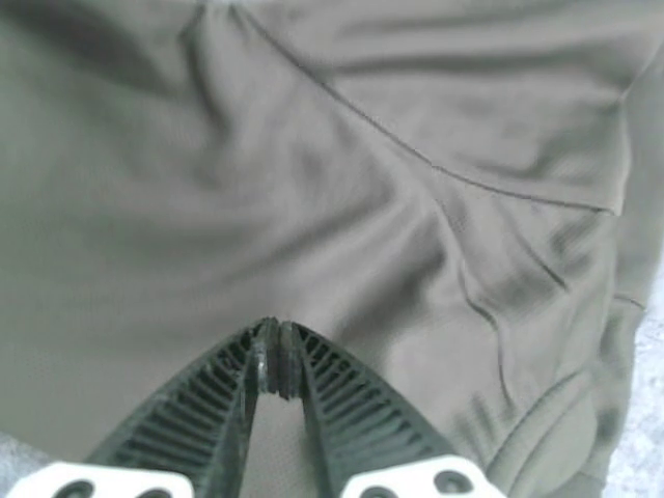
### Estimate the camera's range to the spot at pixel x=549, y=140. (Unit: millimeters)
Looks like 168 mm.

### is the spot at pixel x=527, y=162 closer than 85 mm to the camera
Nope.

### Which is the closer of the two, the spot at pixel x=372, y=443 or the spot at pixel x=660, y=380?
Going with the spot at pixel x=372, y=443.

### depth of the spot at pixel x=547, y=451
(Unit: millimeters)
Roughly 146 mm from the viewpoint.

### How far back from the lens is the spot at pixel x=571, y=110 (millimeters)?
Around 171 mm.

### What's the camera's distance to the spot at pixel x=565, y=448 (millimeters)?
Roughly 148 mm.

